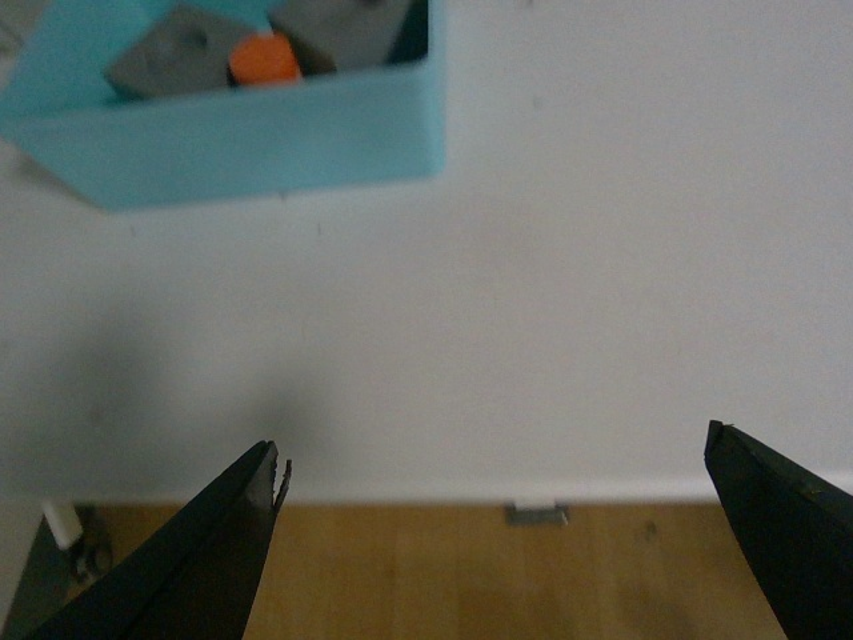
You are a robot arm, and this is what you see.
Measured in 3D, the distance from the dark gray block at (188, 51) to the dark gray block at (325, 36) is 11.7 centimetres.
